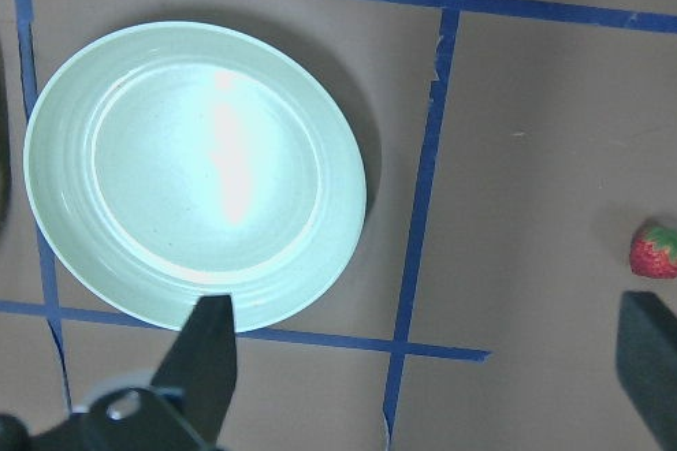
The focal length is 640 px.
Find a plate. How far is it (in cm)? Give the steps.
Location: (197, 171)
Edges: (25, 177), (364, 177)
Apparent size = 364 - 25 = 339 px
True size ≈ 19.4 cm
Distance = focal length * true size / apparent size = 640 * 19.4 / 339 = 36.6 cm
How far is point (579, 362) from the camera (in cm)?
44.0
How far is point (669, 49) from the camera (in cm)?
35.7
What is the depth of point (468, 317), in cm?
42.8
